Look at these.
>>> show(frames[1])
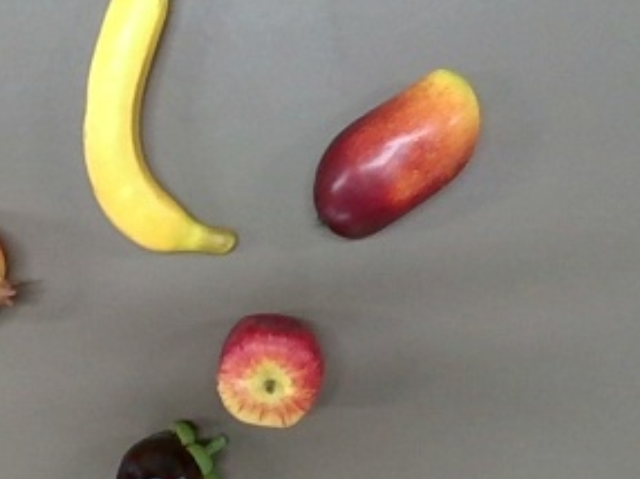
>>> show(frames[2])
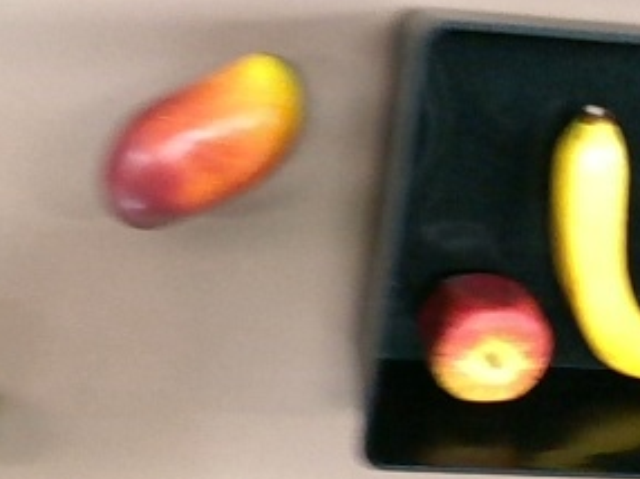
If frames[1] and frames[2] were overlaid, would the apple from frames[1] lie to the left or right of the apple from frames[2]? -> left
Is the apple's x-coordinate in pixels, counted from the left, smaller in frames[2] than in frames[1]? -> no
